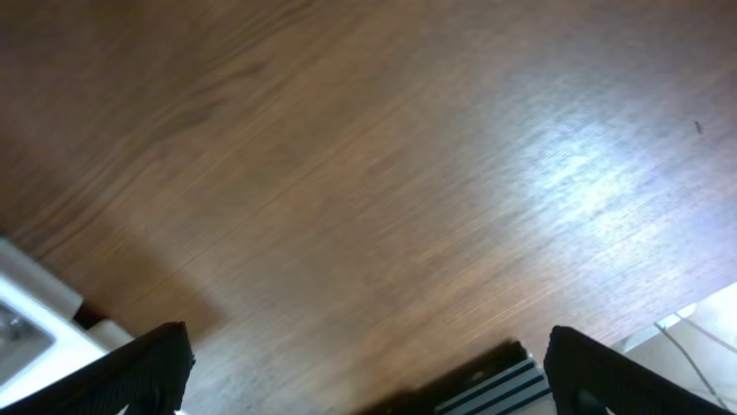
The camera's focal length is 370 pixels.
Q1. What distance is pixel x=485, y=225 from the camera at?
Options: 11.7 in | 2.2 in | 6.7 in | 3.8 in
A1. 11.7 in

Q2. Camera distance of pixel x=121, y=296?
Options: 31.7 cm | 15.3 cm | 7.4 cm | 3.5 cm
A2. 31.7 cm

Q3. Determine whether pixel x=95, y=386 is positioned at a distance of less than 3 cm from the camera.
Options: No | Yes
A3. No

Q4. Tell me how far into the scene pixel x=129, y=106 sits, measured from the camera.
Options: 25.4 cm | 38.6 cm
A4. 25.4 cm

